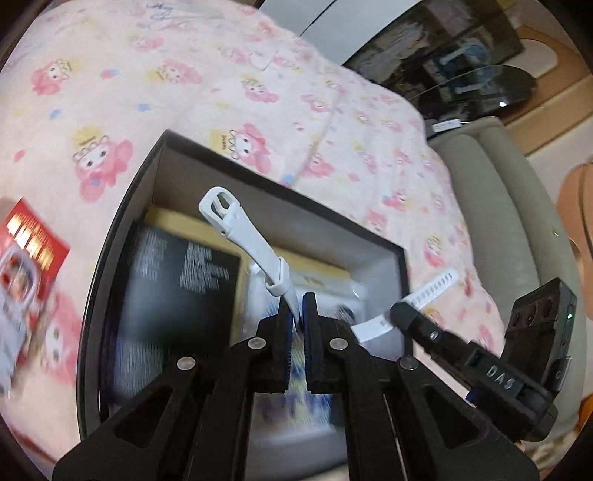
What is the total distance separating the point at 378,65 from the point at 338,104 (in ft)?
4.20

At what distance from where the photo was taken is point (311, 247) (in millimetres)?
263

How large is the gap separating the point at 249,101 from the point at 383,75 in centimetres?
161.2

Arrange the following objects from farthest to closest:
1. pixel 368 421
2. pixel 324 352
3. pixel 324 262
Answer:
pixel 324 262 > pixel 324 352 > pixel 368 421

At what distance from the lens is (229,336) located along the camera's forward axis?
0.17m

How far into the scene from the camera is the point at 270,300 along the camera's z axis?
0.21 metres

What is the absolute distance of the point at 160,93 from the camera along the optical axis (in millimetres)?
235

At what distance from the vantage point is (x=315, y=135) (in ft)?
1.35

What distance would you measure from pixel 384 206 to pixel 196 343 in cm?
45.5

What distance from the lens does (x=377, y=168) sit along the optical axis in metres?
0.53

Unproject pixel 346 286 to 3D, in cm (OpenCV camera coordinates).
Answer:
(7.1, 5.9, 29.8)

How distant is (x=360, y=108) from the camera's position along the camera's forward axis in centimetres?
63.8

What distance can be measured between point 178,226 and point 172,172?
0.180ft

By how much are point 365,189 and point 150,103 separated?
419 mm

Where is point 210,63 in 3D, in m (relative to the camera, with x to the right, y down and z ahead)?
(-0.163, -0.348, 0.317)

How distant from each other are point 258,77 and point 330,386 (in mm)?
518

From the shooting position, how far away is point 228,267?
0.19 m

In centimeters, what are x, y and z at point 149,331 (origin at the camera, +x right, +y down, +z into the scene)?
(-10.4, 6.4, 13.0)

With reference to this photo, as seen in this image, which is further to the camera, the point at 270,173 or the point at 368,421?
the point at 270,173

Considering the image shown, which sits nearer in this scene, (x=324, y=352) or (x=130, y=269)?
(x=324, y=352)

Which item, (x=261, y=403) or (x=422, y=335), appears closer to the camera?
(x=422, y=335)

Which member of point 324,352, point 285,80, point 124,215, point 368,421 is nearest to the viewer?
point 368,421

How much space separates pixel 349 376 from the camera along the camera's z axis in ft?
0.20
